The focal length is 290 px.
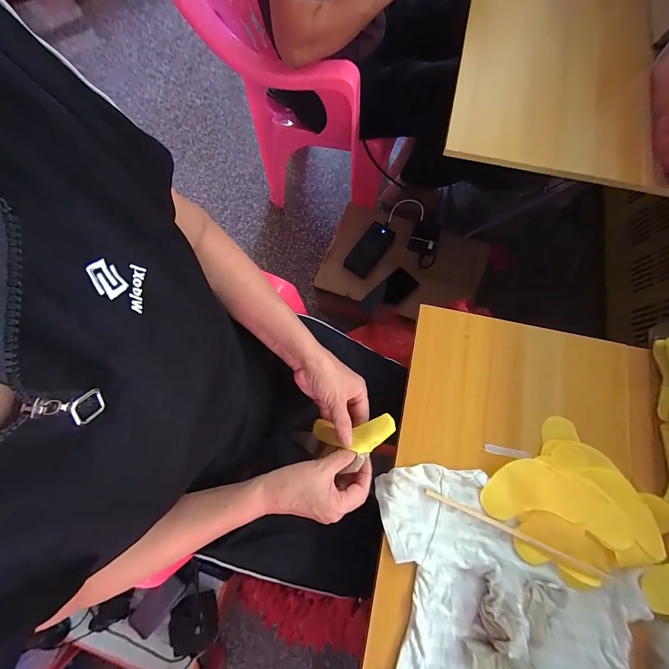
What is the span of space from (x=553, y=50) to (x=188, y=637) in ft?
4.584

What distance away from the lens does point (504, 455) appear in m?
0.387

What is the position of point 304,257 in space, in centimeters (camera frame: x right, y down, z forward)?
(-10.2, -26.3, 100.3)

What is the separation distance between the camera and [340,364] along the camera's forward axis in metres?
0.375

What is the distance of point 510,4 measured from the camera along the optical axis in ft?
1.951

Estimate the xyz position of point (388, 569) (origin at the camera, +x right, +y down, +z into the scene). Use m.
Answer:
(0.065, 0.285, 0.357)

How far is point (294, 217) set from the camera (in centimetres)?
104.2

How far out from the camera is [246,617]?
0.707 meters

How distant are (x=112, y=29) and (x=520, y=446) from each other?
221.6cm

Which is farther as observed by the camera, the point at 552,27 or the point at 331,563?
the point at 552,27

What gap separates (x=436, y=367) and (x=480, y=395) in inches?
2.79

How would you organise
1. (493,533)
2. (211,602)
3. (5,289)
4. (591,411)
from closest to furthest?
(5,289) < (493,533) < (591,411) < (211,602)

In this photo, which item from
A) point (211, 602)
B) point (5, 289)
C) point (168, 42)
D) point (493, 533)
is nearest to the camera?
point (5, 289)

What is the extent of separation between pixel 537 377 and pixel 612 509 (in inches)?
6.79

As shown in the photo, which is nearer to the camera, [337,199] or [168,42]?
[337,199]

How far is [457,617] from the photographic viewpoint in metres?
0.342

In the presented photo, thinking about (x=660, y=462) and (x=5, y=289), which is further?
(x=660, y=462)

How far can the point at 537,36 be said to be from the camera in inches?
24.59

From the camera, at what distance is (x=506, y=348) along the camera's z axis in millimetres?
413

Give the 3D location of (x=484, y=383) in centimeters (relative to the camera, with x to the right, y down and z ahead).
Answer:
(21.0, 6.9, 41.2)

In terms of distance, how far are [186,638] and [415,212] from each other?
42.43 inches

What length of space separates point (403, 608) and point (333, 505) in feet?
0.518

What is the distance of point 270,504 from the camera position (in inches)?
12.72
